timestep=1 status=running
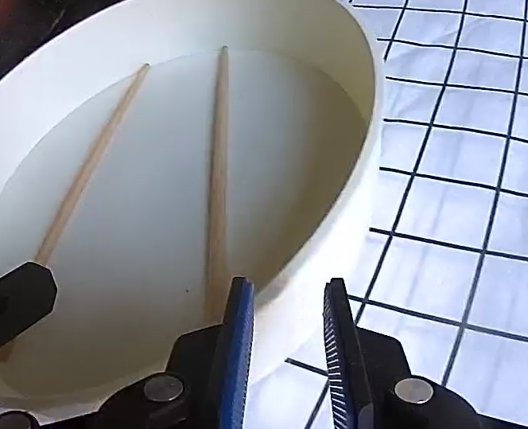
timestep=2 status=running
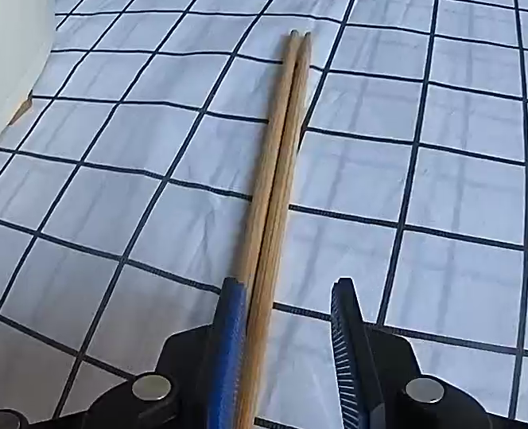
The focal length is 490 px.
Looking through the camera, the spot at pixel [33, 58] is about 9 inches away.
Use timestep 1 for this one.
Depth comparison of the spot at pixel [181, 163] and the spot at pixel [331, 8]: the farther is the spot at pixel [181, 163].
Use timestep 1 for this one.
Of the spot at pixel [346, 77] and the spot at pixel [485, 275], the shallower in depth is the spot at pixel [485, 275].
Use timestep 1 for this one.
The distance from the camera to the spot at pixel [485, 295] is 8 inches.
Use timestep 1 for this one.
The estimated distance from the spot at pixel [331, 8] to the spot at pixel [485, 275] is 6 inches.
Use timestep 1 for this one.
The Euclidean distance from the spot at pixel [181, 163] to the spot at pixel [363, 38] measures 5 inches.
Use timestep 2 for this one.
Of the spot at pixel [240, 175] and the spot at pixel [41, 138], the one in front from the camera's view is the spot at pixel [240, 175].
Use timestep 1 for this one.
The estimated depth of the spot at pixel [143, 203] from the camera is 11 inches.
